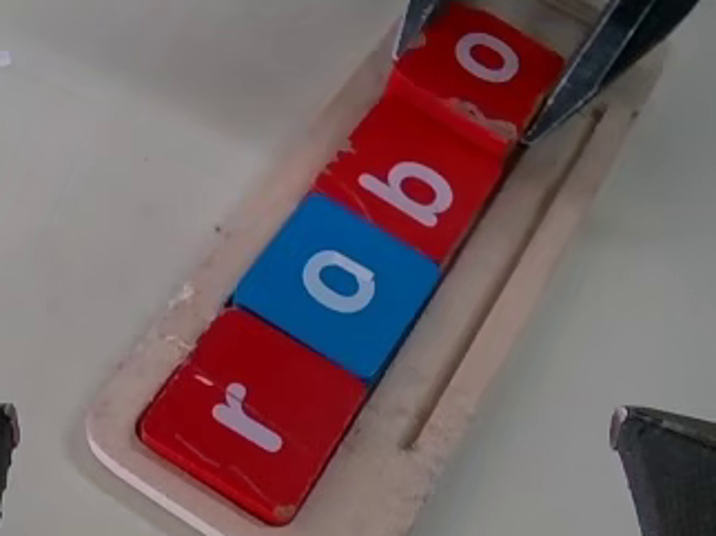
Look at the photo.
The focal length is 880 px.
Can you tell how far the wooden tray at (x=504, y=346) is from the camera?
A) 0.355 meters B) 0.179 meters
B
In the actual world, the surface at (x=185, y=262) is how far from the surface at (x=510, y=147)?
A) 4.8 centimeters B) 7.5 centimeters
B
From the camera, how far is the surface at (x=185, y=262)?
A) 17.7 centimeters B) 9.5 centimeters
A
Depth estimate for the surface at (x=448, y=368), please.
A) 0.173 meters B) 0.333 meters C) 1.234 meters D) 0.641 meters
A
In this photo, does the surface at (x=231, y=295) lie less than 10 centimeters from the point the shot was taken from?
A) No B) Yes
A
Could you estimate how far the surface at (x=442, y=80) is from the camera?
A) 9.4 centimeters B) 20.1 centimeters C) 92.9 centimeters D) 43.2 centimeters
B
